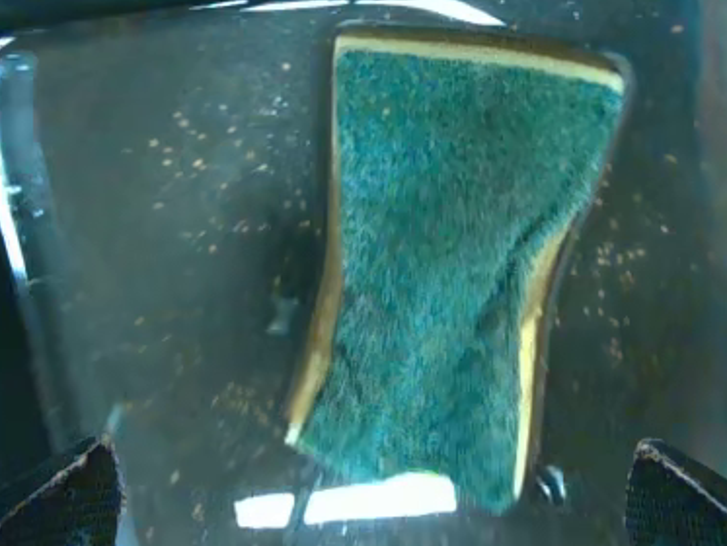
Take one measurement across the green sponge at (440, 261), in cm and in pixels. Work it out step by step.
Real size ≈ 9.7 cm
Endpoints: (396, 475), (488, 32)
Size in the image = √((488 − 396)² + (475 − 32)²) = 452 px
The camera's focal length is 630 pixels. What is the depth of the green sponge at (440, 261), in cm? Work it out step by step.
Distance = focal length × real size ÷ size in the image = 630 × 9.7 ÷ 452 = 13.5 cm
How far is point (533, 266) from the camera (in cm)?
12.3
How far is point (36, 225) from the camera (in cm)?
15.2
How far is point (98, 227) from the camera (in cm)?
15.2
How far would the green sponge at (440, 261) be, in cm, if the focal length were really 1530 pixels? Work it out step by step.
Distance = focal length × real size ÷ size in the image = 1530 × 9.7 ÷ 452 = 32.8 cm
